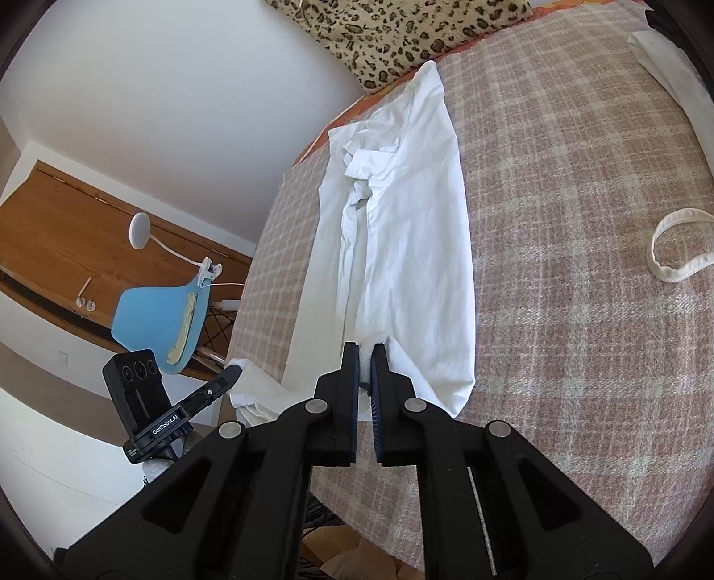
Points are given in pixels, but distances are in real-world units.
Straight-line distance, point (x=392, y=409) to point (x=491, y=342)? about 3.8 inches
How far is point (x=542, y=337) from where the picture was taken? about 4.9 inches
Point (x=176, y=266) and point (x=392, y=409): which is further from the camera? point (x=176, y=266)
